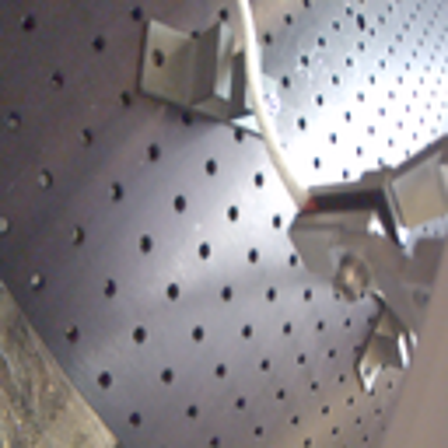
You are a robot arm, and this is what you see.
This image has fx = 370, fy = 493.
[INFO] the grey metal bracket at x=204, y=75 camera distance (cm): 17.8
